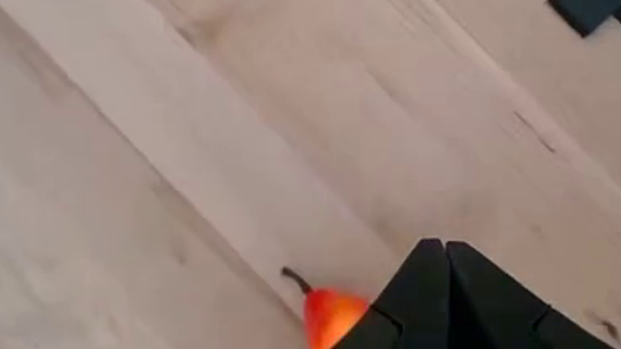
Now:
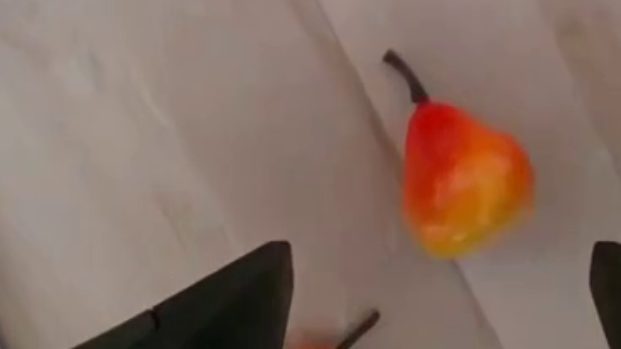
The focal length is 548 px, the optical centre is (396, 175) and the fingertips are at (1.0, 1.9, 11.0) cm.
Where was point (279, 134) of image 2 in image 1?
[229, 331]
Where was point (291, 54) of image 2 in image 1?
[225, 285]
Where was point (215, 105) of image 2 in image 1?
[188, 326]
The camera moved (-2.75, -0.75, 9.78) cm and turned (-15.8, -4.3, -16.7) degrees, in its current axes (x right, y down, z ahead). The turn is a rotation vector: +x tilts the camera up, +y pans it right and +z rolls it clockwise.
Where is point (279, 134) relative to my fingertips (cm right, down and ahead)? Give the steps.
Same point in image 1: (229, 331)
Lens distortion: small, but there's too little parallax to triangulate reliably
Depth by eye ≈ 13.2 cm
Right of the camera = (x − centre x) × depth ÷ focal length = (279 − 396) × 13.2 ÷ 548 = -2.8 cm
Down from the camera = (y − centre y) × depth ÷ focal length = (134 − 175) × 13.2 ÷ 548 = -1.0 cm
From the fingertips = (right, down, depth) − fingertips = (-2.8, -1.0, 13.2) − (1.0, 1.9, 11.0) = (-3.8, -2.9, 2.2) cm
If I closed now, would that point be between the fingertips? no
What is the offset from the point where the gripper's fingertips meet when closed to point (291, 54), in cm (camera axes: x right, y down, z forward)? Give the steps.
Same point in image 1: (225, 285)
Lens distortion: small
Corrected for the turn = (225, 285) rotated by (15.8, 4.3, 16.7) degrees = (268, 87)
Parallax in y = 87 − 54 = 33 px
Pixels from centre = 87 − 175 = -88 px
Depth = (focal length × move down − pixels from centre × move ahead) ÷ parallax = (548 × (-0.75) − (-88) × 9.78) ÷ 33 = (-411 − (-860.64)) ÷ 33 = 449.64 ÷ 33 = 13.6 cm
Right of the camera = (x − centre x) × depth ÷ focal length = (291 − 396) × 13.6 ÷ 548 = -2.6 cm
Down from the camera = (y − centre y) × depth ÷ focal length = (54 − 175) × 13.6 ÷ 548 = -3.0 cm
From the fingertips = (right, down, depth) − fingertips = (-2.6, -3.0, 13.6) − (1.0, 1.9, 11.0) = (-3.6, -4.9, 2.6) cm
If I closed now, would that point be between the fingertips? no
